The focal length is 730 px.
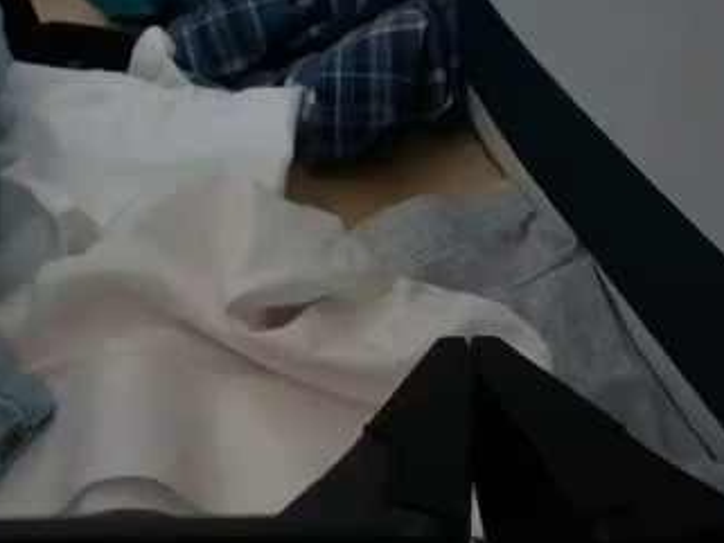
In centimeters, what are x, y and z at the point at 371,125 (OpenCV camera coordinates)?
(0.4, -6.5, 32.4)

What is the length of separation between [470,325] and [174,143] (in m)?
0.169

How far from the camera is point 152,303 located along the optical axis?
234mm

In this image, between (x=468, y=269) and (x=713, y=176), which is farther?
(x=468, y=269)

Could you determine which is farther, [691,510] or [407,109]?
[407,109]

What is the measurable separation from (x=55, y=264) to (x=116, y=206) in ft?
0.135

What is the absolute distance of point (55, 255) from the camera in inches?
10.35

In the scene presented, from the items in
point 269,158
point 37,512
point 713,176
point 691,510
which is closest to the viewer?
point 691,510

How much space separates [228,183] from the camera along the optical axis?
0.253 metres

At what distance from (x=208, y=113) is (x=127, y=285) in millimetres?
131

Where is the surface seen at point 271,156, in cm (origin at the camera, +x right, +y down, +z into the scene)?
(-3.8, -5.0, 31.6)

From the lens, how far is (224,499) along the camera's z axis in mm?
201

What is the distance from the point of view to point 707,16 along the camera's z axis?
0.427ft

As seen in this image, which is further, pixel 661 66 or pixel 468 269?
pixel 468 269

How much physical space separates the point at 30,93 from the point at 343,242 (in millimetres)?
210

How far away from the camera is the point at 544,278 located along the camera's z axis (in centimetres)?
26.2

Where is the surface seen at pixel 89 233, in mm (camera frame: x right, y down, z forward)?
(-96, -14, 263)

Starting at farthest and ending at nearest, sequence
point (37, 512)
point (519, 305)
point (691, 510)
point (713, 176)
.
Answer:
1. point (519, 305)
2. point (37, 512)
3. point (713, 176)
4. point (691, 510)

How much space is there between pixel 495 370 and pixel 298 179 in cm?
26.8

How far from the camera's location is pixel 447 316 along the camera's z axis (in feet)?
0.741

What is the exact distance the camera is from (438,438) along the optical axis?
73 millimetres

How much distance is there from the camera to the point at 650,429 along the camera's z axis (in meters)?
0.220

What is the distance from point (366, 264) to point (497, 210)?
90 millimetres
